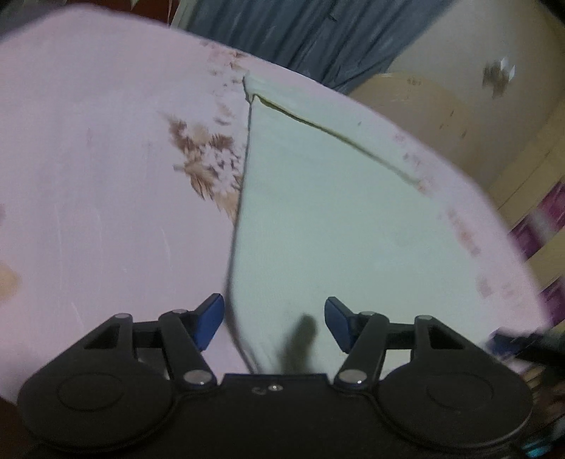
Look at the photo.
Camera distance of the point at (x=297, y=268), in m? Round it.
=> 0.20 m
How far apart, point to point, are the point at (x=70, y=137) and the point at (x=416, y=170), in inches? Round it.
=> 27 in
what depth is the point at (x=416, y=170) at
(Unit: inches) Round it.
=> 23 in
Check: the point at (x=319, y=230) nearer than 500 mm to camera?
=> yes
